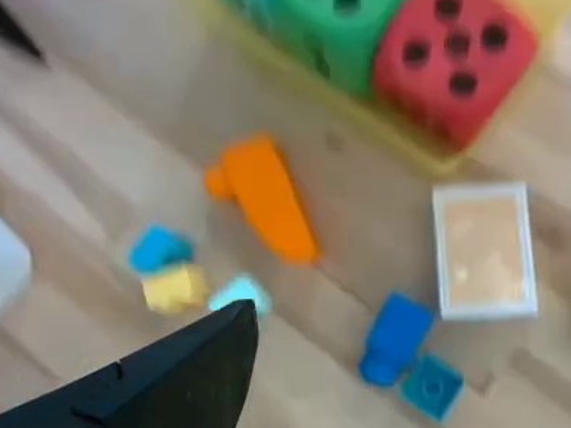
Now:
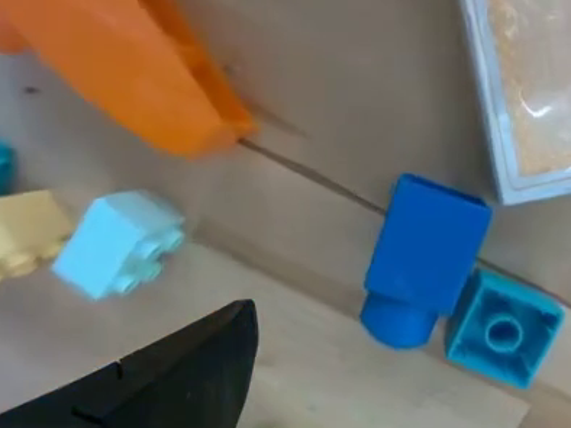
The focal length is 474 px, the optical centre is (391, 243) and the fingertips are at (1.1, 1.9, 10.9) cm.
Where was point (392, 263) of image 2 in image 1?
[382, 333]
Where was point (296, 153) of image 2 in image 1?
[340, 276]
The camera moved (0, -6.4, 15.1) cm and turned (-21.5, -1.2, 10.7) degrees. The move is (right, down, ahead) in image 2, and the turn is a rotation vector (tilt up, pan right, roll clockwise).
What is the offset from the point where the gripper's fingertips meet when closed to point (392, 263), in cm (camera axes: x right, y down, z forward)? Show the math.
Match in image 1: (382, 333)
Lens distortion: small
Corrected for the turn = (382, 333) rotated by (21.5, 1.2, -10.7) degrees = (392, 153)
Disparity in y = 153 − 263 = -110 px
Pixels from centre = 153 − 243 = -90 px
Depth = (focal length × move down − pixels from centre × move ahead) / disparity = (474 × (-6.4) − (-90) × 15.1) / (-110) = (-3033.6 − (-1359)) / (-110) = -1674.6 / (-110) = 15.2 cm
Right of the camera = (x − centre x) × depth / focal length = (392 − 391) × 15.2 / 474 = 0.0 cm
Down from the camera = (y − centre y) × depth / focal length = (263 − 243) × 15.2 / 474 = 0.6 cm
From the fingertips = (right, down, depth) − fingertips = (0.0, 0.6, 15.2) − (1.1, 1.9, 10.9) = (-1.1, -1.3, 4.3) cm
Between the fingers? no
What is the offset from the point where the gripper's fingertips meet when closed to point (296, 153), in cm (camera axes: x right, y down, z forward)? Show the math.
Match in image 1: (340, 276)
Lens distortion: small
Corrected for the turn = (340, 276) rotated by (21.5, 1.2, -10.7) degrees = (338, 103)
Disparity in y = 103 − 153 = -50 px
Pixels from centre = 103 − 243 = -140 px
Depth = (focal length × move down − pixels from centre × move ahead) / disparity = (474 × (-6.4) − (-140) × 15.1) / (-50) = (-3033.6 − (-2114)) / (-50) = -919.6 / (-50) = 18.4 cm
Right of the camera = (x − centre x) × depth / focal length = (296 − 391) × 18.4 / 474 = -3.7 cm
Down from the camera = (y − centre y) × depth / focal length = (153 − 243) × 18.4 / 474 = -3.5 cm
From the fingertips = (right, down, depth) − fingertips = (-3.7, -3.5, 18.4) − (1.1, 1.9, 10.9) = (-4.8, -5.4, 7.5) cm
Between the fingers? no
